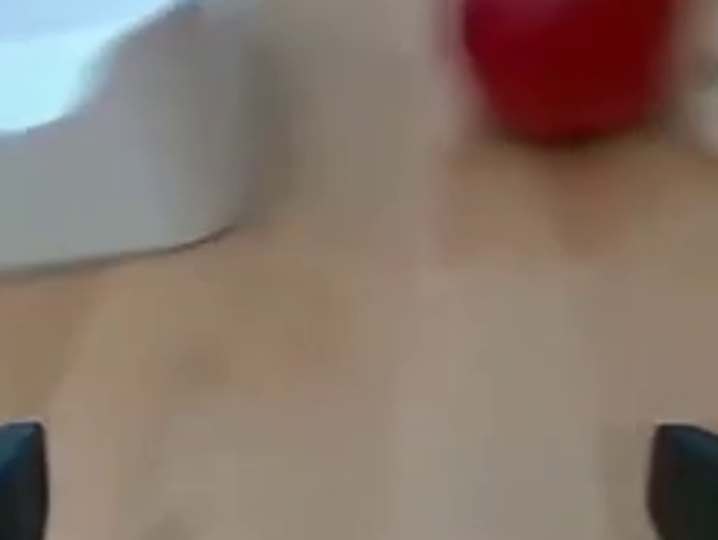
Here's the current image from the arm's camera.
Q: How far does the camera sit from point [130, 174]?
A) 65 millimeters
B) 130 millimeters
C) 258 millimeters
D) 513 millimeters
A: C
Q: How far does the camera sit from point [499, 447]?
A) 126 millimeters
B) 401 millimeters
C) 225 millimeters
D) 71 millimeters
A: C
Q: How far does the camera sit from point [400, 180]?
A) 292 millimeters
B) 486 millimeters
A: A
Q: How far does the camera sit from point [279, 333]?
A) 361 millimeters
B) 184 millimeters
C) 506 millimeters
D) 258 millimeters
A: D
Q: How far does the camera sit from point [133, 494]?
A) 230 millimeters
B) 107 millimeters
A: A
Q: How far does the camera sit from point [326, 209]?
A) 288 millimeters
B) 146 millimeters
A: A
